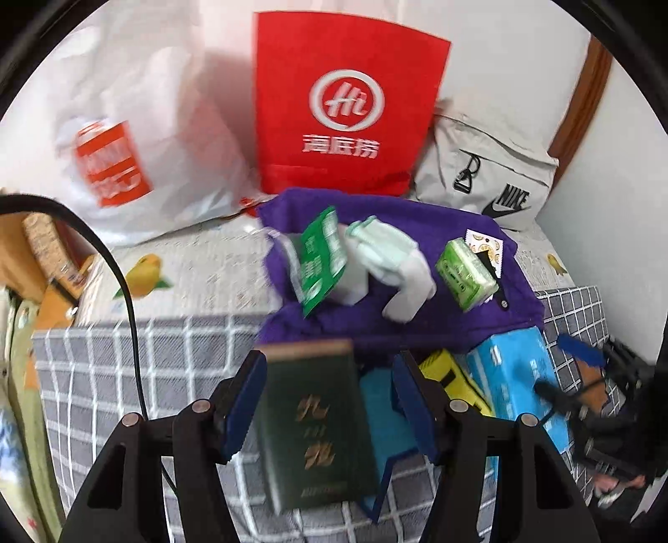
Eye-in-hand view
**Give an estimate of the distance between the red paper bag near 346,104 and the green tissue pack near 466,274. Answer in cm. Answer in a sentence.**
That's roughly 24.4 cm.

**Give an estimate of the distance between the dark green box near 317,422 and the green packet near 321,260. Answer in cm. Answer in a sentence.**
That's roughly 13.7 cm.

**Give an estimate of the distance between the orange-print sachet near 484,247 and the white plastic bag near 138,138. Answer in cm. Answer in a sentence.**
That's roughly 45.1 cm.

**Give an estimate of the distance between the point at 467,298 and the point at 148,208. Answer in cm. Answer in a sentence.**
That's roughly 37.9 cm.

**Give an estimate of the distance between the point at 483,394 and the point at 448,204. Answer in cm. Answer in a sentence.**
That's roughly 28.4 cm.

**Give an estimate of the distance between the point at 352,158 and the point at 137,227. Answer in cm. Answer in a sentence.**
That's roughly 29.6 cm.

